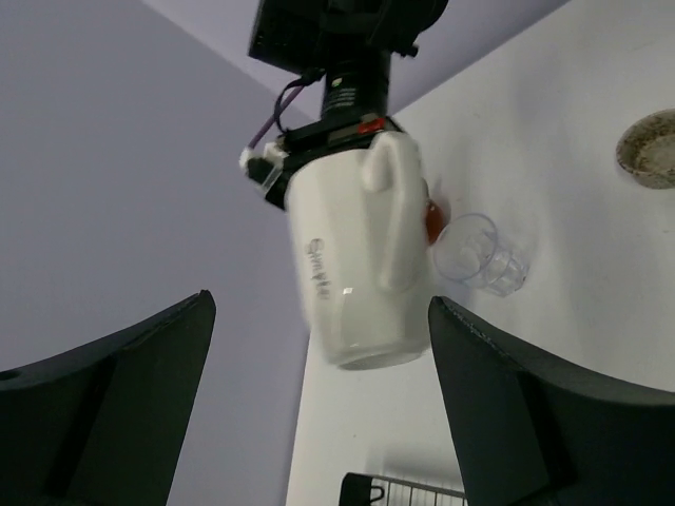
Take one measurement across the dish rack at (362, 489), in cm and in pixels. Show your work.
Actual span ≈ 13.2 cm
Opposite edges: (341, 489), (450, 489)
Span in pixels = 450 − 341 = 109 px
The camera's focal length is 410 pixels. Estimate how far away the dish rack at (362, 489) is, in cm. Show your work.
Distance = focal length × actual span / span in pixels = 410 × 13.2 / 109 = 49.7 cm
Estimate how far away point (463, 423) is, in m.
0.111
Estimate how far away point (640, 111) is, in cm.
46.3
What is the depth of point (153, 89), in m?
0.690
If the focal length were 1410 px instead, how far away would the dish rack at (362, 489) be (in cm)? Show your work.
Distance = focal length × actual span / span in pixels = 1410 × 13.2 / 109 = 170.8 cm
